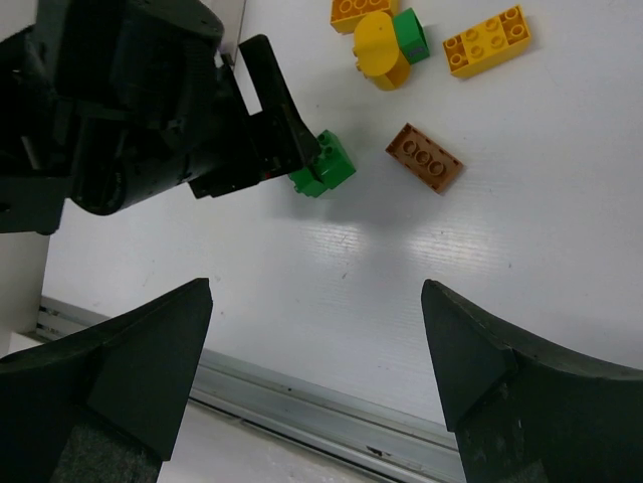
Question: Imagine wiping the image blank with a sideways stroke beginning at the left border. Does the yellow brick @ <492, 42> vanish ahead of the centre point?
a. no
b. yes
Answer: a

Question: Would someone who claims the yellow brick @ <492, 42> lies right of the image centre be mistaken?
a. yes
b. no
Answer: b

